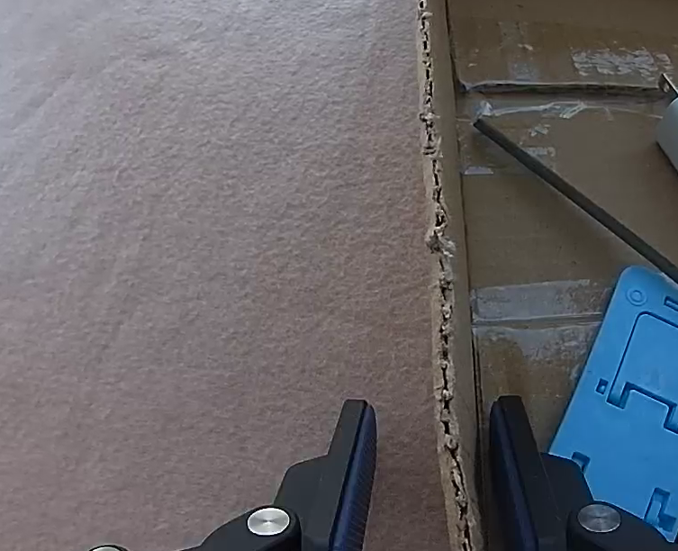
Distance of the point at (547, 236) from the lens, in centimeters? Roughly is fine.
Around 15 cm
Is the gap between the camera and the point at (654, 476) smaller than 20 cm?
Yes
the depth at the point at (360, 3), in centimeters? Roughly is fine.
Around 21 cm
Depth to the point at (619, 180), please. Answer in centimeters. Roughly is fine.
Around 15 cm
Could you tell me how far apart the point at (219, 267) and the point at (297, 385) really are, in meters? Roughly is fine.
Around 0.04 m
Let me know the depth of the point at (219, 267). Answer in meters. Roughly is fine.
Around 0.16 m
